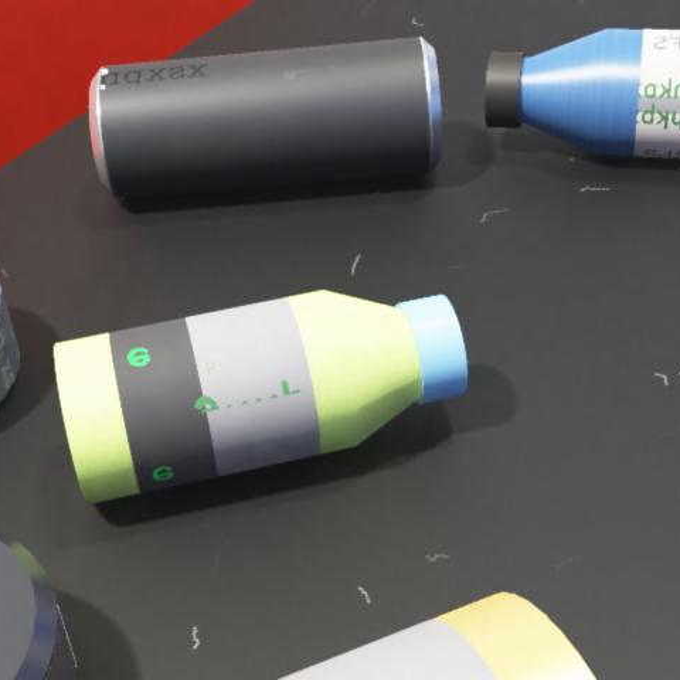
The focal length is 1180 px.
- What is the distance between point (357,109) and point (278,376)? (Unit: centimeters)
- 16.1cm
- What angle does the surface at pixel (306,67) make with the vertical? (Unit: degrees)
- 70°
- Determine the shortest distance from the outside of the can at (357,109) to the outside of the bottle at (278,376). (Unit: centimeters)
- 11.2cm
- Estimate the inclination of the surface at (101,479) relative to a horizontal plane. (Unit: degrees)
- 83°
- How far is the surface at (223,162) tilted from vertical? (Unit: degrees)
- 7°
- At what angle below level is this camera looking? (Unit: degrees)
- 36°
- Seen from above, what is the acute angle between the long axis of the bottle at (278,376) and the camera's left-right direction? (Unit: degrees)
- 14°
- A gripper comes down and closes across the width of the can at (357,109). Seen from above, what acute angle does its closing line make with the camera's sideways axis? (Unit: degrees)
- 89°
